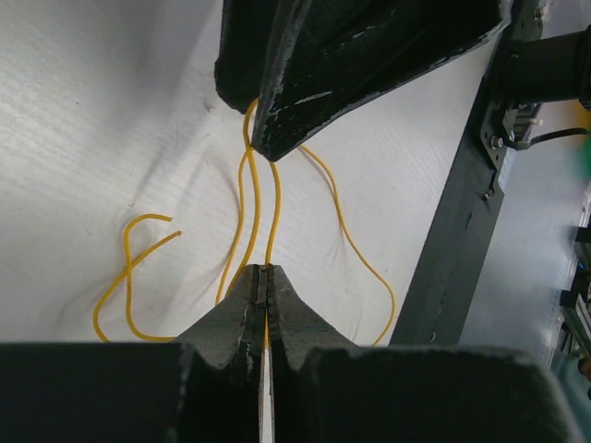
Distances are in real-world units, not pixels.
As the crow flies, the spot at (404, 76) to the spot at (545, 175) is 22.0 inches.
The spot at (565, 185) is at a depth of 26.4 inches.
Of the spot at (404, 76) and the spot at (412, 133), the lower depth value goes to the spot at (404, 76).
